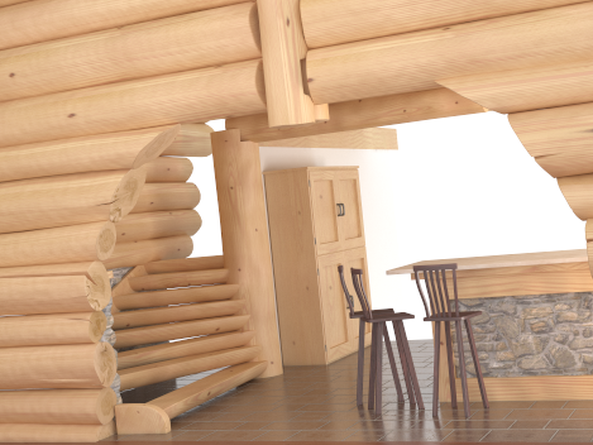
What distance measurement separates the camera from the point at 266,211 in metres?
13.8

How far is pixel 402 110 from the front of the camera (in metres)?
12.2

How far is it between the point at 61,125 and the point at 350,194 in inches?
227

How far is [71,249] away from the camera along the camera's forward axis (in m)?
10.1

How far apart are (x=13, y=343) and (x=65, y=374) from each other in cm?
67

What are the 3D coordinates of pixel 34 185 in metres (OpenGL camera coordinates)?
(-2.43, 0.35, -10.28)

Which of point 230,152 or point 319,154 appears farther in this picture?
point 319,154

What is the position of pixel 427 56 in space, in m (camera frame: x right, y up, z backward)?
(0.99, 1.26, -8.67)

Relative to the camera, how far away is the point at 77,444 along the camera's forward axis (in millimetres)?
9948

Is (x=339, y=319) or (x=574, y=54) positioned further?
(x=339, y=319)

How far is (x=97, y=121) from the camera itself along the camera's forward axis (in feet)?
32.4

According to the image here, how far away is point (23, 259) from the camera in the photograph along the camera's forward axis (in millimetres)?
10370

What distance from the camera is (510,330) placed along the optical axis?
404 inches

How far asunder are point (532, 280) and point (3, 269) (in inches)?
192

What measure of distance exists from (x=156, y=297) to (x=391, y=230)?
6298 mm

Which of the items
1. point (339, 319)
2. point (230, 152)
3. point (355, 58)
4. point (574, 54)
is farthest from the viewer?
point (339, 319)

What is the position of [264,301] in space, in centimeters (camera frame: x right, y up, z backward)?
(-37, -92, -1310)

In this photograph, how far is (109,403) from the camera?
10199 millimetres

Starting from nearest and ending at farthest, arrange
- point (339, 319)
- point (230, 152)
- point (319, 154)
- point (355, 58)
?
point (355, 58), point (230, 152), point (339, 319), point (319, 154)

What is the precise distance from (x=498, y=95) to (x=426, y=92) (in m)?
3.64

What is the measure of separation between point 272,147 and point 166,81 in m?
4.64

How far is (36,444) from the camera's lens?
10109 mm

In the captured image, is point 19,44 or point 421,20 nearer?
point 421,20
